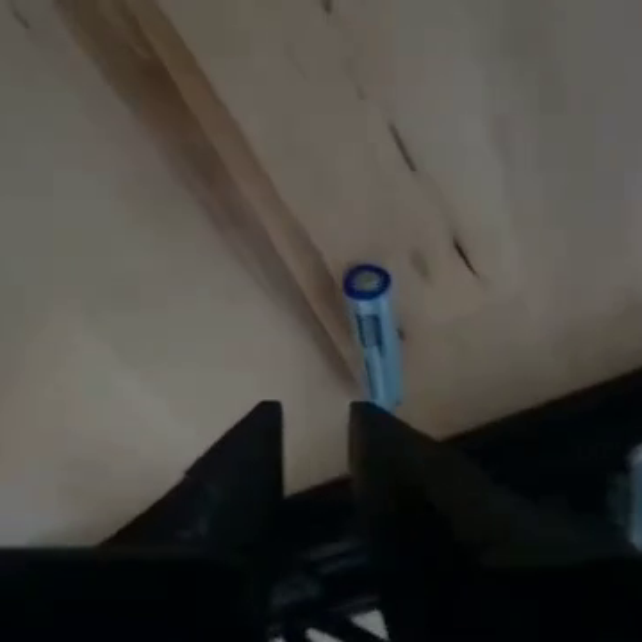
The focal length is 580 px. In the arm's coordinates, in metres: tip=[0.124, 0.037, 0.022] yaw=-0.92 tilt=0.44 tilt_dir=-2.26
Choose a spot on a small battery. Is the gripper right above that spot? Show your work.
Small battery: pixel (366, 277)
Going straight down, the gripper lands at: (291, 301)
Gap right in the image ≈ 0.017 m
Gap up in the image ≈ 0.006 m
Image right, in the arm's axes = (cos(yaw), sin(yaw)) = (cos(-0.92), sin(-0.92)) = (0.606, -0.796)
Image up, in the arm's axes = (-sin(yaw), cos(yaw)) = (0.796, 0.606)
Move = gap right × image right + gap up × image up = 0.017 × (0.606, -0.796) + 0.006 × (0.796, 0.606) = (0.015, -0.010) m
Goal = tip + move = (0.124, 0.037) + (0.015, -0.010) = (0.139, 0.027) m
Length of the move = √(0.015² + (-0.010)²) = 0.018 m
Lined up (within 0.02 m)? 0.018 < 0.02, so yes
